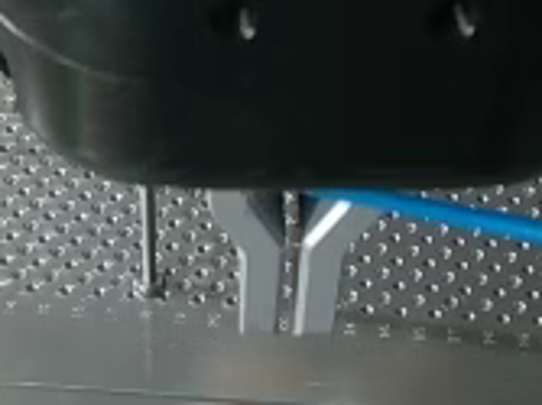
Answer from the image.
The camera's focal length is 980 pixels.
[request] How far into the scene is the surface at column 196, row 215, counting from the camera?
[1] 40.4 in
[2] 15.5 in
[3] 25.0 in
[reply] [3] 25.0 in
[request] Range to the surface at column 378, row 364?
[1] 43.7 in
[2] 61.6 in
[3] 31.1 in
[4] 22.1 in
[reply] [4] 22.1 in
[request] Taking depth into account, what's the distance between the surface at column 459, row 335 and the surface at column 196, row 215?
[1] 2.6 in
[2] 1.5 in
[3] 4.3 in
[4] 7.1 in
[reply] [4] 7.1 in
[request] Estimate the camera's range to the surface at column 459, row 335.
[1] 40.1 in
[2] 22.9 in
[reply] [2] 22.9 in
